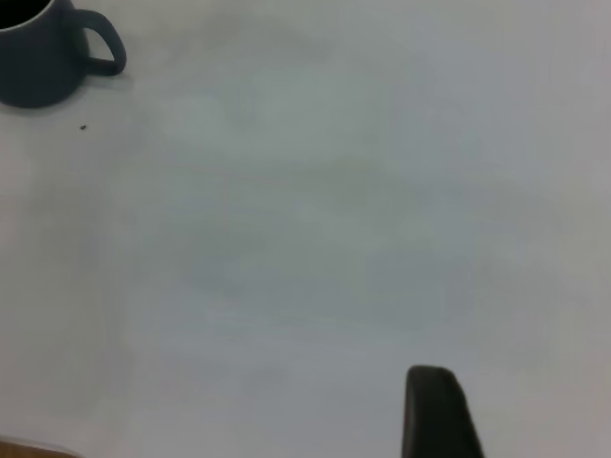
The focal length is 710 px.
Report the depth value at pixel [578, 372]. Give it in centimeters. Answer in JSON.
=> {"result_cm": 49.3}
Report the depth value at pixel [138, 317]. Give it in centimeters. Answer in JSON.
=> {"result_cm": 49.8}
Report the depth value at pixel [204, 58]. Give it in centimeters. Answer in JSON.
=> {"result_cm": 61.9}
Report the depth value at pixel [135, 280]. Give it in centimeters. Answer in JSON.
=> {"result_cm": 51.2}
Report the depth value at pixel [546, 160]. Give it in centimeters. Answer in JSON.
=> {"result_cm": 58.1}
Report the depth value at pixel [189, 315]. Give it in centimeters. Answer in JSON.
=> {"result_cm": 50.0}
